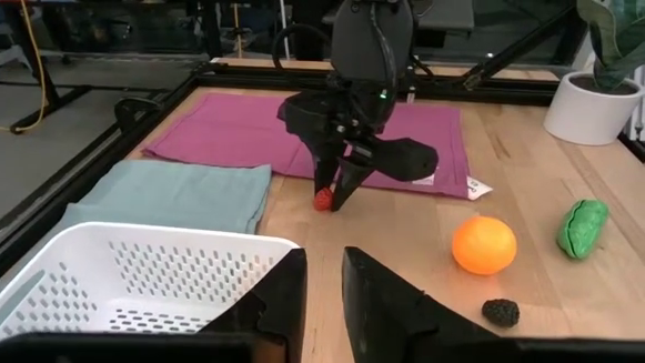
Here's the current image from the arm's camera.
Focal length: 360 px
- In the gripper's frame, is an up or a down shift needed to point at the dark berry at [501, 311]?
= down
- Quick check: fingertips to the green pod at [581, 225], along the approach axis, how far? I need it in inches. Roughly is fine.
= 9
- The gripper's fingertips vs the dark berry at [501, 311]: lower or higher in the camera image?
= higher
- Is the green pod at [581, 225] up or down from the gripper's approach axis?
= down
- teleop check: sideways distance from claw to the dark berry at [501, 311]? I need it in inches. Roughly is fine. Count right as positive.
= +6
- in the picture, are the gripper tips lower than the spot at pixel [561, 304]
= no
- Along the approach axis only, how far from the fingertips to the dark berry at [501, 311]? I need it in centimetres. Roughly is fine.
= 15
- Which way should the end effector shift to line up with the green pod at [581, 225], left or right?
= right
